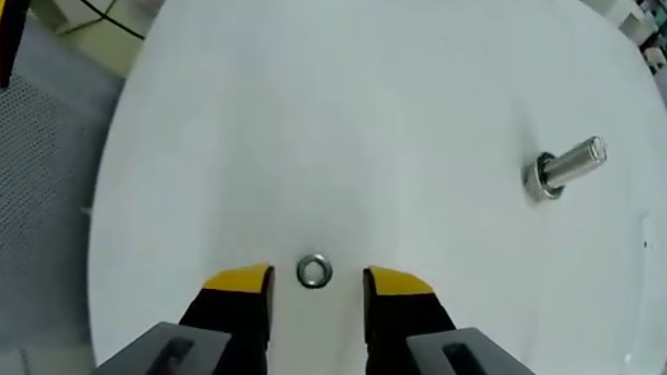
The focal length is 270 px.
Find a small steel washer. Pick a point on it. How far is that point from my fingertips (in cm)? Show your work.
Where the fingertips would meet: pixel (315, 276), depth ≈ 12.5 cm
Small steel washer: pixel (313, 270), depth ≈ 13.0 cm
Forward = object depth − fingertip depth = 13.0 − 12.5 = 0.5 cm
Right of the fingertips ≈ -0.1 cm
Down from the fingertips ≈ -0.1 cm
Straight-line distance = √(forward² + right² + down²) = √(0.5² + (-0.1)² + (-0.1)²) = 0.5 cm
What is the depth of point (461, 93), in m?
0.17
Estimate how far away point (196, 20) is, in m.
0.21
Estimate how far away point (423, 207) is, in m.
0.14
